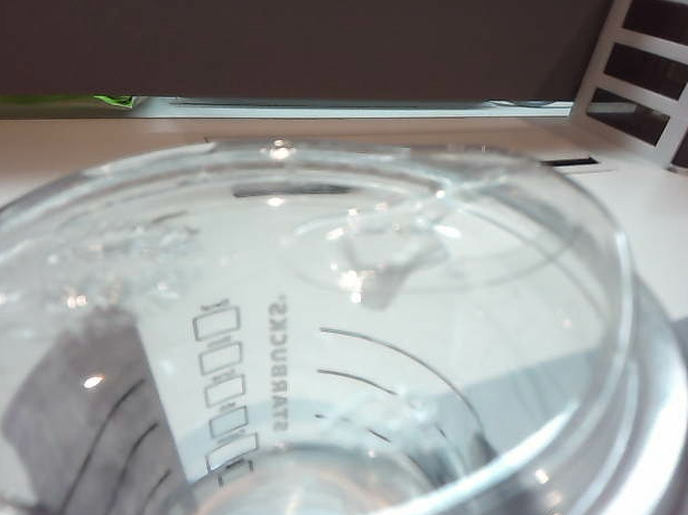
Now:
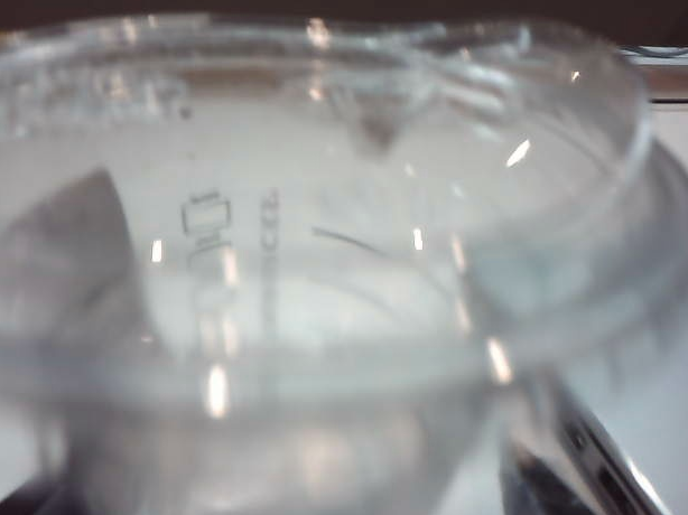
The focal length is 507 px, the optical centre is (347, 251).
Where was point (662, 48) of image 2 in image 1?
[534, 101]
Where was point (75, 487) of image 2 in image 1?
on the gripper
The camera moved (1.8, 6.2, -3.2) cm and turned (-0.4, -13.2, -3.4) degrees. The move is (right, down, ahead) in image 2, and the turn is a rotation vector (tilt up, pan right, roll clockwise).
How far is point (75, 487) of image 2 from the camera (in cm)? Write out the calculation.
Match in image 1: it moves with the camera, so can't triangulate
Depth by eye ≈ 8.6 cm
